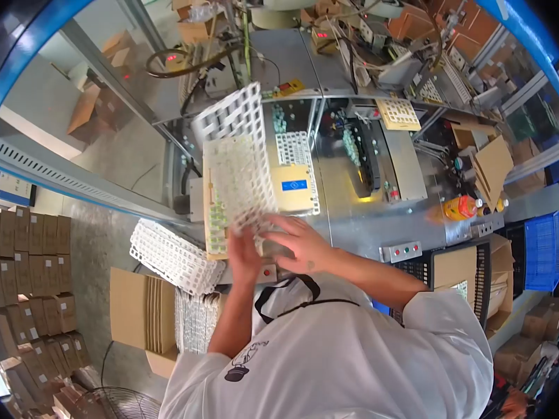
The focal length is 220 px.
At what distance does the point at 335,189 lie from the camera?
2.582 feet

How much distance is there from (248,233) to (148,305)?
0.793 meters

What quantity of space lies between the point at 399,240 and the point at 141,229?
38.75 inches

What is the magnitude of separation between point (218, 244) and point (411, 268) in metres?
0.842

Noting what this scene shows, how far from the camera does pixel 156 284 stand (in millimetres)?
824

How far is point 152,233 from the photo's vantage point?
657 mm

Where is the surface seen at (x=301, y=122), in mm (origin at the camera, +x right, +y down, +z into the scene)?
(92, -361, 836)

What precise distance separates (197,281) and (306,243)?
0.416 metres

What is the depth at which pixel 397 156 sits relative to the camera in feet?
2.313

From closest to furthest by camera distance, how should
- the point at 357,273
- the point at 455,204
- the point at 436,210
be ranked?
the point at 357,273 → the point at 455,204 → the point at 436,210

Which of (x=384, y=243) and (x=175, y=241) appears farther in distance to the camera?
(x=384, y=243)

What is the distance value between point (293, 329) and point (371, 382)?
6.73 inches

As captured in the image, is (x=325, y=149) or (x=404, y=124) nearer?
(x=404, y=124)

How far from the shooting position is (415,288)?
1.107 ft

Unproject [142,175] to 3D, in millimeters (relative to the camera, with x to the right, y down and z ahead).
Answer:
(-1041, -268, 1382)

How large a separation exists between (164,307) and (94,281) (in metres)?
1.211

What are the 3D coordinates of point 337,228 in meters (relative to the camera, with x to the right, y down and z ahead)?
(0.211, 0.068, 0.757)

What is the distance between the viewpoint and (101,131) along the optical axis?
59.59 inches

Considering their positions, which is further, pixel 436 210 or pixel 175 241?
pixel 436 210

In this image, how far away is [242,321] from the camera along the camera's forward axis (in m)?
0.392

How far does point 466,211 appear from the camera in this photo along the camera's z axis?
613 millimetres

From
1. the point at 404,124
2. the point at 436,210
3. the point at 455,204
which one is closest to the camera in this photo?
the point at 404,124

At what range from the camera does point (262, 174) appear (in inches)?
15.93
